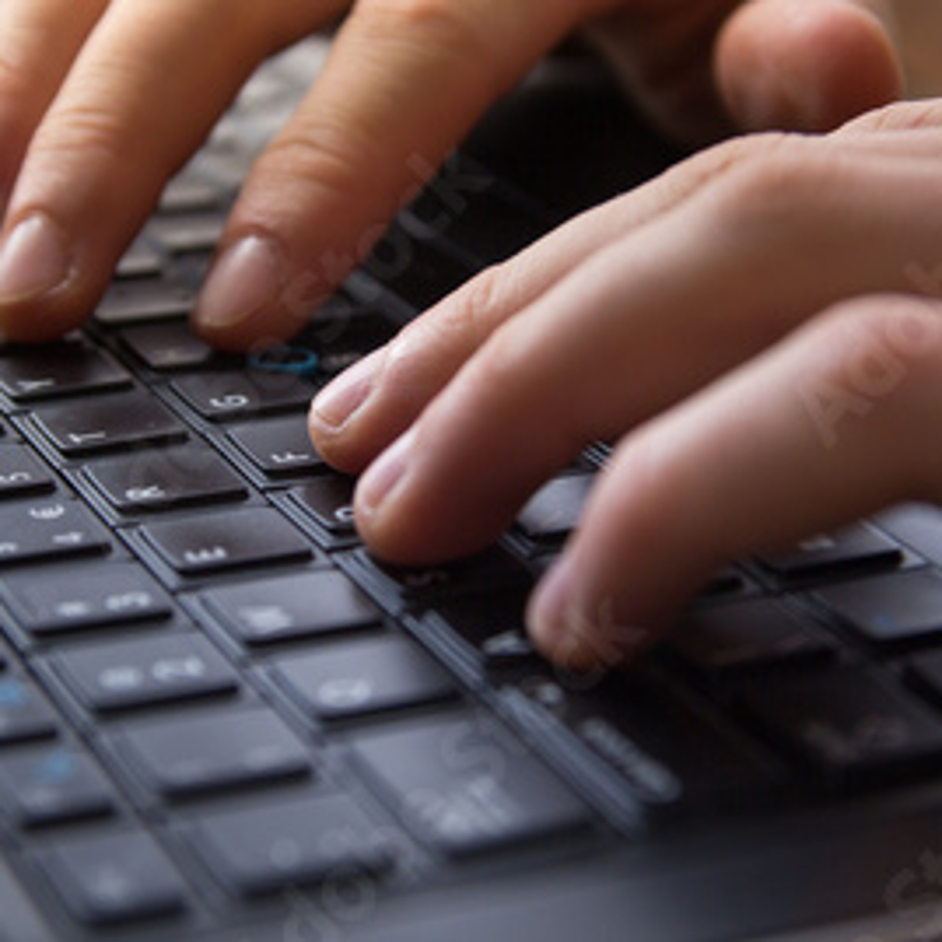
Q: Tell me how far it is between the keyboard key at (467, 786) and the black laptop keyboard at (243, 569).
A: 1.3 inches
